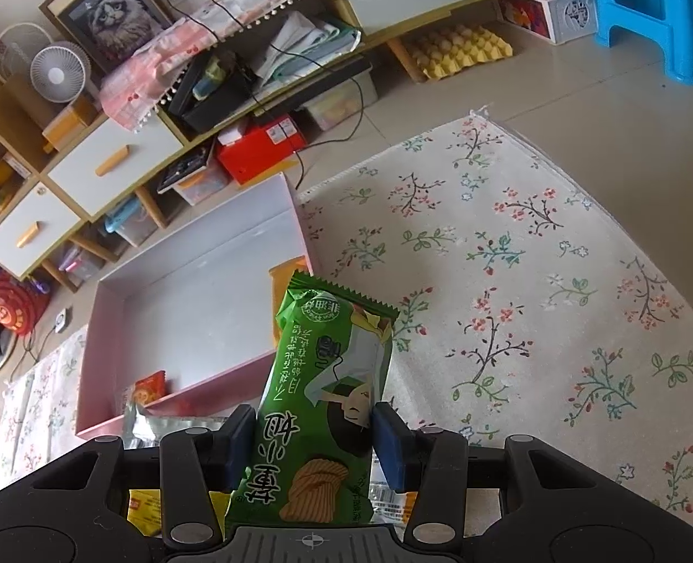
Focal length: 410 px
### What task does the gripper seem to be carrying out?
Sorting snack packets into a box

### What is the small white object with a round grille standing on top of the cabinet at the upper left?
It is a small electric fan.

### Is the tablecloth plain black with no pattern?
No, it's pale with a floral pattern.

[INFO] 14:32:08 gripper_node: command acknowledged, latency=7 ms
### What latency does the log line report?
The log line reports a latency of 7 ms.

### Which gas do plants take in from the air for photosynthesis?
Plants take in carbon dioxide for photosynthesis.

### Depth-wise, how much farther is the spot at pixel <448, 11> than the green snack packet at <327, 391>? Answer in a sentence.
The additional distance from the camera to the spot at pixel <448, 11>, beyond the green snack packet at <327, 391>, is 77.6 cm.

